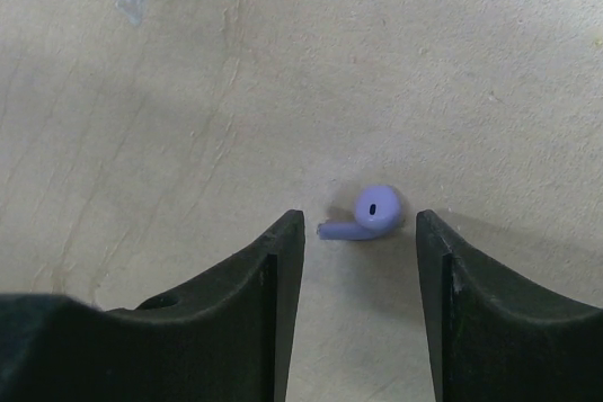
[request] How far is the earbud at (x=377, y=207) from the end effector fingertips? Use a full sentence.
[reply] The earbud at (x=377, y=207) sits 0.008 meters from the gripper's fingertips.
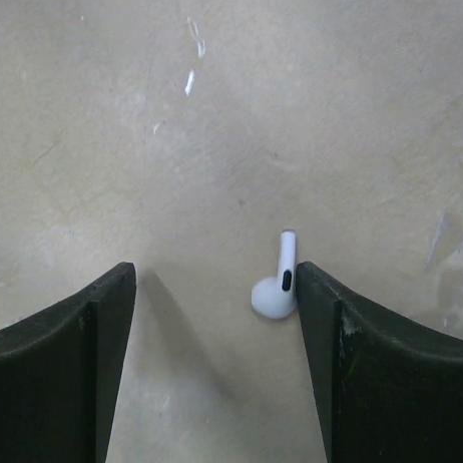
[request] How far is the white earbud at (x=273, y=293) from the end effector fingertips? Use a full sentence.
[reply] The white earbud at (x=273, y=293) sits 0.025 meters from the gripper's fingertips.
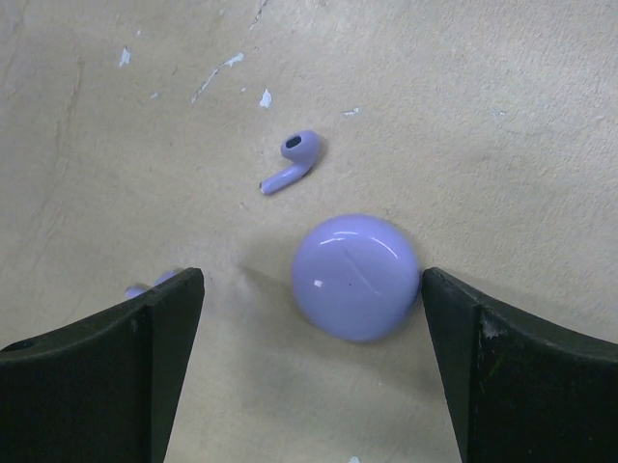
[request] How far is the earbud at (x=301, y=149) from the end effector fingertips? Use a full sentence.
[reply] The earbud at (x=301, y=149) sits 0.049 meters from the gripper's fingertips.
